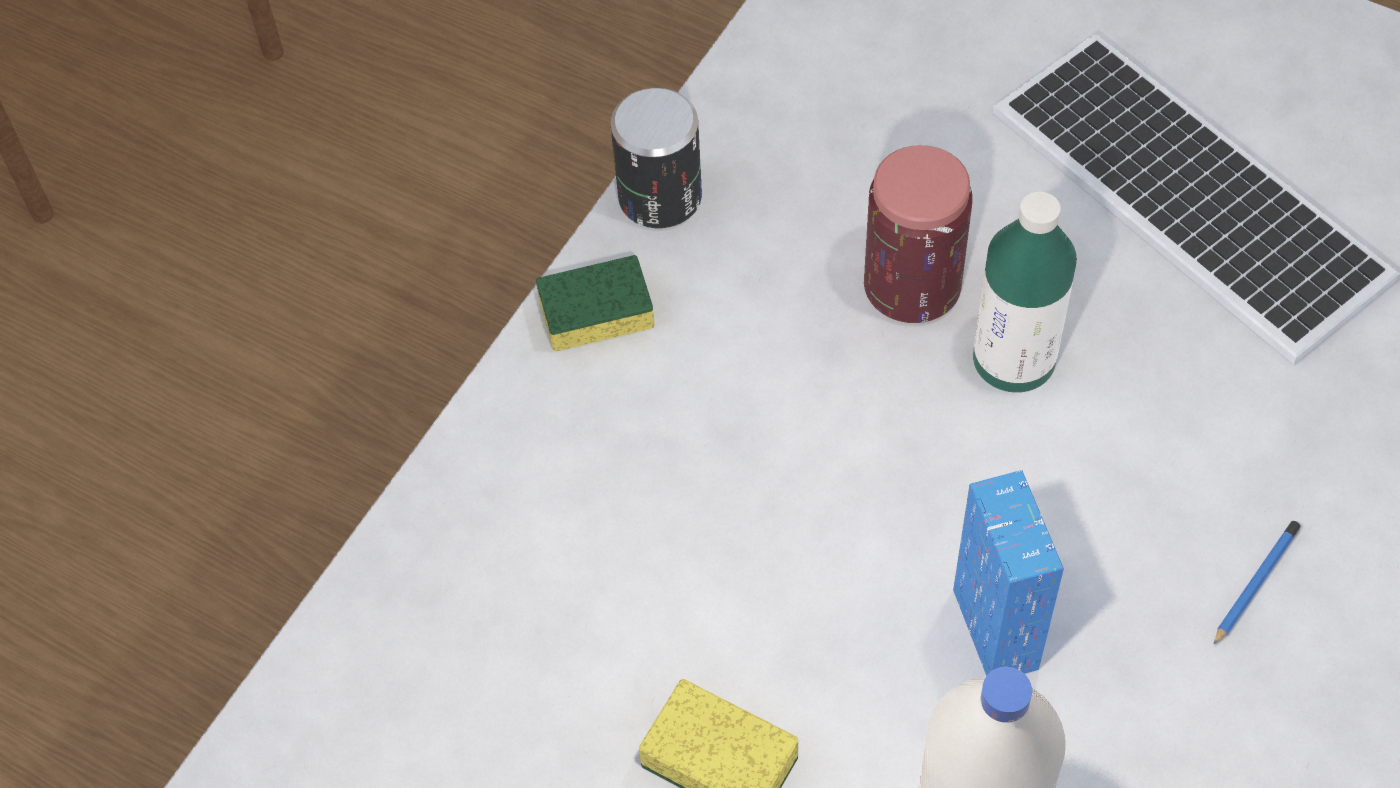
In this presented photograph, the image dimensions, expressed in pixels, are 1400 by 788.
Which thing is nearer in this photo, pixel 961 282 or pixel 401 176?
pixel 961 282

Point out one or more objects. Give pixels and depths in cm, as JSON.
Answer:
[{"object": "keyboard", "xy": [1197, 197], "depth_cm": 183.9}, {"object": "pencil", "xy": [1257, 580], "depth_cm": 165.3}]

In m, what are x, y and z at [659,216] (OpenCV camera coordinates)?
(-0.035, -0.154, 1.840)

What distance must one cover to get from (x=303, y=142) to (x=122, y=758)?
34.23 inches

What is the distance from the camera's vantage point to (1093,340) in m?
1.785

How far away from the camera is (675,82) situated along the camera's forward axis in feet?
9.276

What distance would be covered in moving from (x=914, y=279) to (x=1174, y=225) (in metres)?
0.253

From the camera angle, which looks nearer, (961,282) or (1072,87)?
(961,282)

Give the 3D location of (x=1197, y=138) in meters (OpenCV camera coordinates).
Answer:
(0.439, -0.226, 1.873)

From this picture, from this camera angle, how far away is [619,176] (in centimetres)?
182.3

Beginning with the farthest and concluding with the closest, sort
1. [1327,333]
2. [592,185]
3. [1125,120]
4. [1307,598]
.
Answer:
[592,185] > [1125,120] > [1327,333] > [1307,598]

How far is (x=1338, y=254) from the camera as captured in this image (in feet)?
5.927

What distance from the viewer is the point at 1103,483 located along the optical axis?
5.618 ft

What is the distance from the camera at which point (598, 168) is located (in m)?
2.755

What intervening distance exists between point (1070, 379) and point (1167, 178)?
0.222 metres

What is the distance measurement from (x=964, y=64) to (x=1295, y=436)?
47.0cm

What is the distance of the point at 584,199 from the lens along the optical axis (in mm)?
2729

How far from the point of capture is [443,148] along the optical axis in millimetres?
2780
